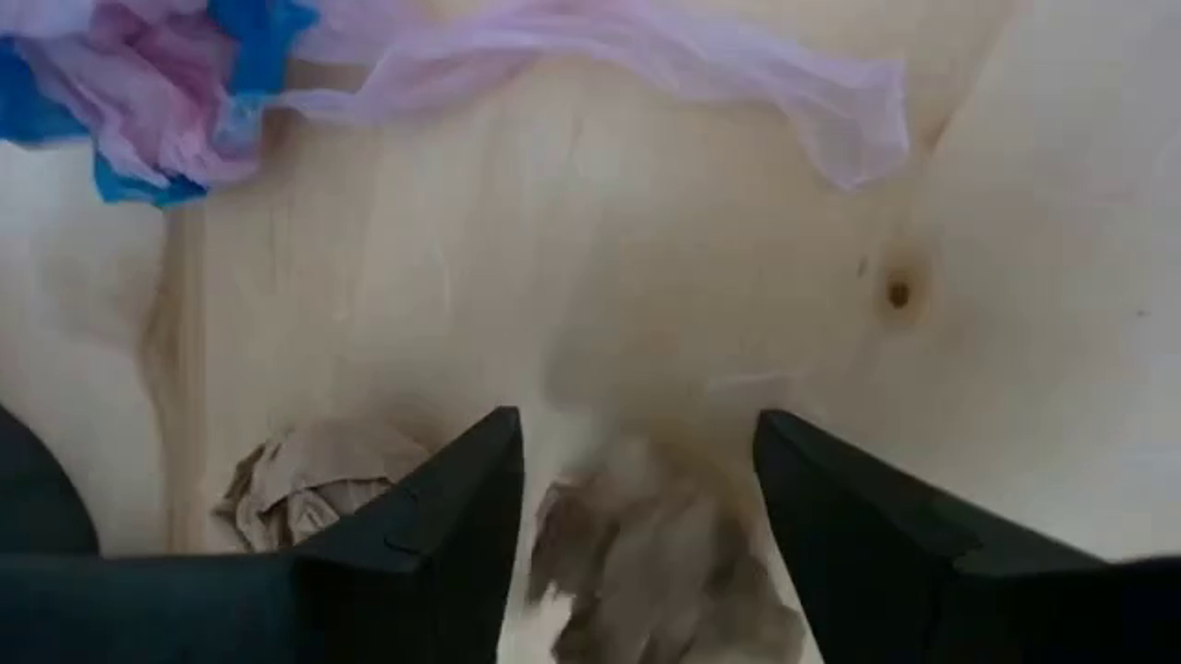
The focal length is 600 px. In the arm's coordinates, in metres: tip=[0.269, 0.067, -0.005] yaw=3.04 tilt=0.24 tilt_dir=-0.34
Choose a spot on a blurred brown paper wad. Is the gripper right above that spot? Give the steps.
Blurred brown paper wad: pixel (644, 552)
Going straight down, the gripper lands at: (652, 436)
Gap right in the image ≈ -0.001 m
Gap up in the image ≈ -0.022 m
Image right, in the arm's axes = (cos(yaw), sin(yaw)) = (cos(3.04), sin(3.04)) = (-0.995, 0.101)
Image up, in the arm's axes = (-sin(yaw), cos(yaw)) = (-0.101, -0.995)
Move = gap right × image right + gap up × image up = -0.001 × (-0.995, 0.101) + (-0.022) × (-0.101, -0.995) = (0.003, 0.022) m
Goal = tip + move = (0.269, 0.067) + (0.003, 0.022) = (0.272, 0.089) m
Length of the move = √(0.003² + 0.022²) = 0.022 m
Lined up (within 0.02 m)? 0.022 ≥ 0.02, so no
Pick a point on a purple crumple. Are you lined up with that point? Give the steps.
Purple crumple: pixel (128, 74)
Going straight down, the gripper lands at: (652, 436)
Gap right in the image ≈ -0.093 m
Gap up in the image ≈ 0.065 m
Image right, in the arm's axes = (cos(yaw), sin(yaw)) = (cos(3.04), sin(3.04)) = (-0.995, 0.101)
Image up, in the arm's axes = (-sin(yaw), cos(yaw)) = (-0.101, -0.995)
Move = gap right × image right + gap up × image up = -0.093 × (-0.995, 0.101) + 0.065 × (-0.101, -0.995) = (0.086, -0.074) m
Goal = tip + move = (0.269, 0.067) + (0.086, -0.074) = (0.355, -0.007) m
Length of the move = √(0.086² + (-0.074)²) = 0.113 m
Lined up (within 0.02 m)? 0.113 ≥ 0.02, so no
